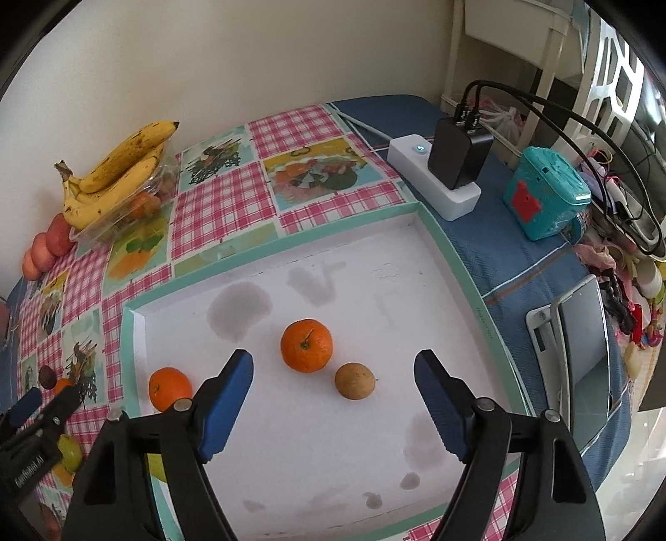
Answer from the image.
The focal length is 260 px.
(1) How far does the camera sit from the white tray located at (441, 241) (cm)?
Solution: 19.4
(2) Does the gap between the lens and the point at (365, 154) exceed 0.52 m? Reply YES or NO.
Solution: NO
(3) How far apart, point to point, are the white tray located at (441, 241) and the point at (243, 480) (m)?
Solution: 0.249
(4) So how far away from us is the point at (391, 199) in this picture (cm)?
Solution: 24.2
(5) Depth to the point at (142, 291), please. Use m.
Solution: 0.221
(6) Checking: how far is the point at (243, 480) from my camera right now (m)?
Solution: 0.147
